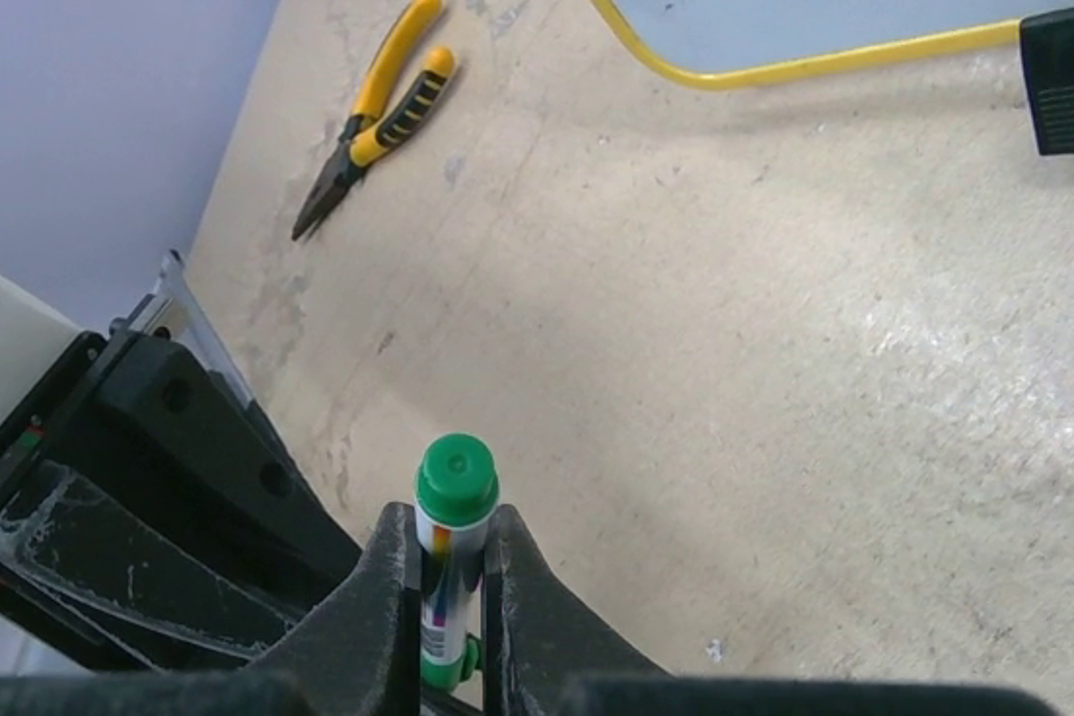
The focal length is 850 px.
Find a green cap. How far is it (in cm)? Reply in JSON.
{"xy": [458, 487], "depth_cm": 10.2}
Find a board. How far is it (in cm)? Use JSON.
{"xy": [732, 20], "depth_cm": 22.7}
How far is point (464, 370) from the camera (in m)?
0.361
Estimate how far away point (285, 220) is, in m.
0.545
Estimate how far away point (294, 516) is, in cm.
20.6
